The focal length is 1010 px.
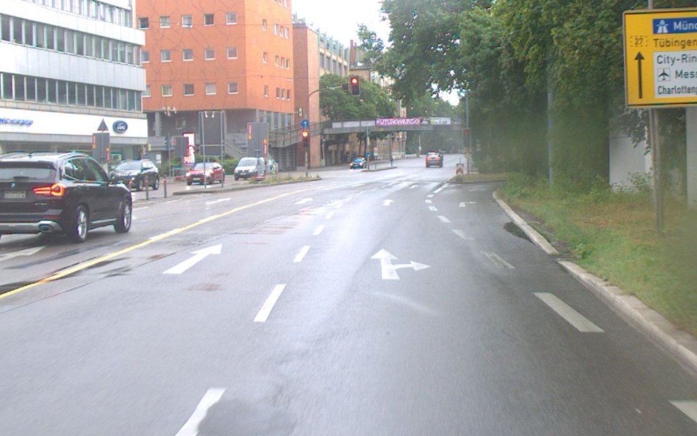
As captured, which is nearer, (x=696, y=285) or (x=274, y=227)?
(x=696, y=285)

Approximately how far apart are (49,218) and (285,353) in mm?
11012

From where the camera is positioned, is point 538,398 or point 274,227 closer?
point 538,398

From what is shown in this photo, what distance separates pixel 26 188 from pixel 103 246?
165 cm

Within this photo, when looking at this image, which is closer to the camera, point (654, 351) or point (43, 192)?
point (654, 351)

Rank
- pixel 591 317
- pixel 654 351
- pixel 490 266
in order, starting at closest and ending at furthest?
pixel 654 351 → pixel 591 317 → pixel 490 266

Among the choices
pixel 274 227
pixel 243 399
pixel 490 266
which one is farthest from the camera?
pixel 274 227

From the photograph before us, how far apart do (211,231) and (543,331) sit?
1340cm

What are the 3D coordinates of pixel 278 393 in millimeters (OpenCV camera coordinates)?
(-469, 1133, 7008)

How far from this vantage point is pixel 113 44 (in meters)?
78.8

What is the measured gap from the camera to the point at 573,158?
40794 mm

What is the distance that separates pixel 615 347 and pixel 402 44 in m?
70.3

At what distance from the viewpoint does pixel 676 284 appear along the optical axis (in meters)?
11.0

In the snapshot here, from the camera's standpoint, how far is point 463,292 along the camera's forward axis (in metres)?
12.5

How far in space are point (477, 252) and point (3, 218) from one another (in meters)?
8.34

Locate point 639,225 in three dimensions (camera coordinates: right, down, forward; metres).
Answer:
(5.25, 0.14, 17.90)

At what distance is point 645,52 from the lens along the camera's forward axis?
51.6 feet

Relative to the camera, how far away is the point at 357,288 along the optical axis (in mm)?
12770

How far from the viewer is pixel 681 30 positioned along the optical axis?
51.3ft

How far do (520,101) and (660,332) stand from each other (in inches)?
1379

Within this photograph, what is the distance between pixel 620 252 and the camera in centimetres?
1498

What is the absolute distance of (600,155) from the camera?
1523 inches

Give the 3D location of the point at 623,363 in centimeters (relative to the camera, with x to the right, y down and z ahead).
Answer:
(222, 112, 807)
